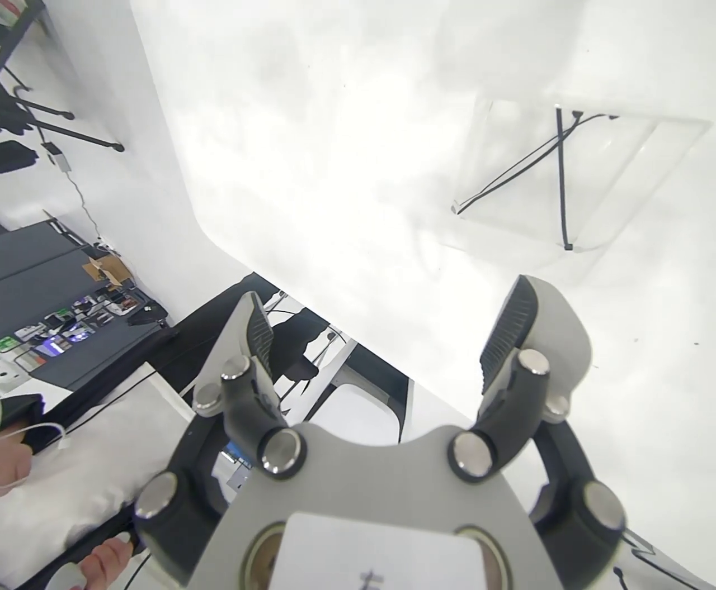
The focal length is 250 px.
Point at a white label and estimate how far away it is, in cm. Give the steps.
Position in the image: (324, 552)
Edges: (279, 551), (480, 551)
Apparent size = 480 - 279 = 201 px
Physical size: about 3.6 cm
Depth = focal length * physical size / apparent size = 250 * 3.6 / 201 = 4.5 cm
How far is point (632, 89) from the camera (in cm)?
12.6
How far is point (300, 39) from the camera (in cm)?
18.1
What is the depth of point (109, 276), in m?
3.147
